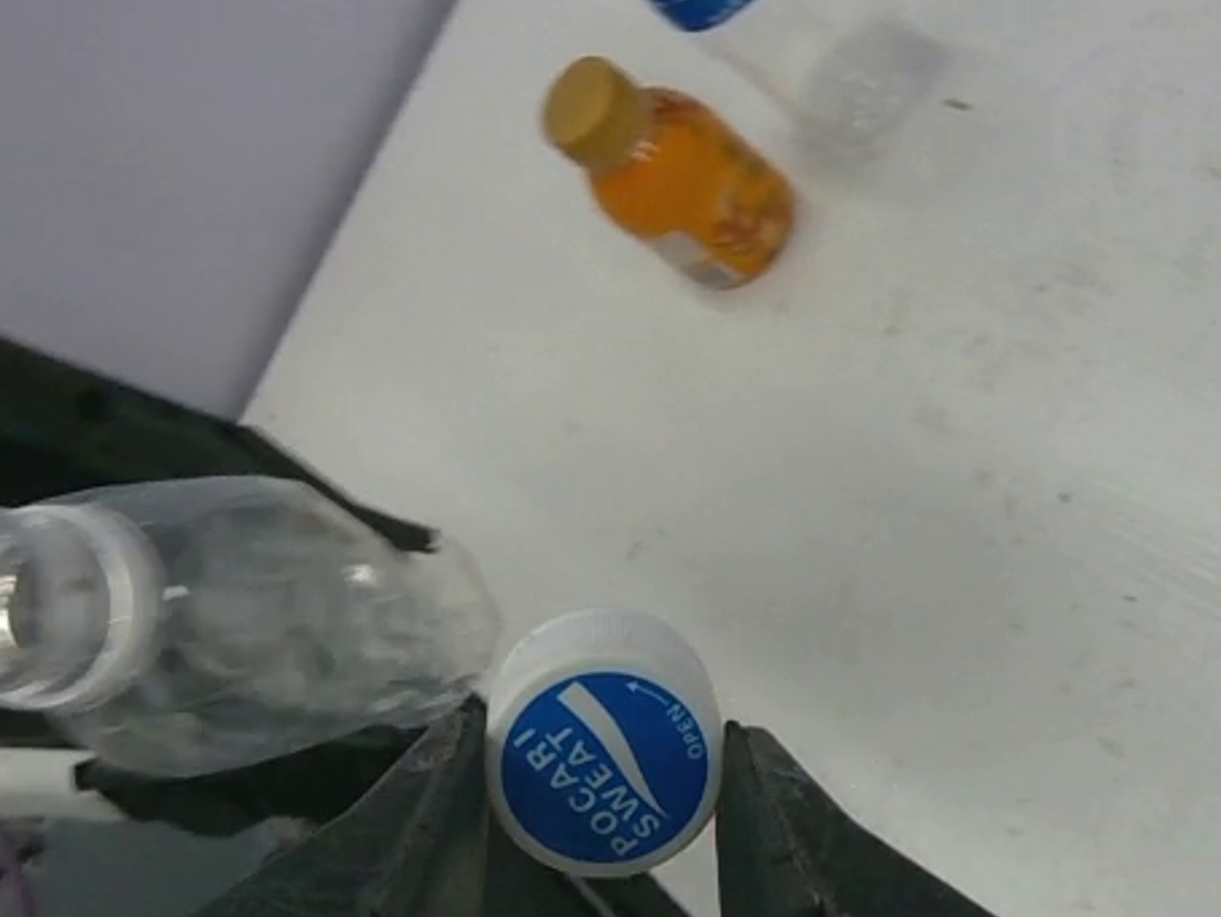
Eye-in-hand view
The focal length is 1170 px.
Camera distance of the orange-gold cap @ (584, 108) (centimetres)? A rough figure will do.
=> approx. 46 cm
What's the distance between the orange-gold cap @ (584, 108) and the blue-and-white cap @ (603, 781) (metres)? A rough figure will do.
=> approx. 0.39 m
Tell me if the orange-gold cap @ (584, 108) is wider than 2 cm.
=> yes
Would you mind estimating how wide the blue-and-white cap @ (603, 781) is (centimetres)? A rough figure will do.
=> approx. 3 cm
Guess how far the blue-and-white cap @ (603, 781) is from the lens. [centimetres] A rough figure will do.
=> approx. 14 cm
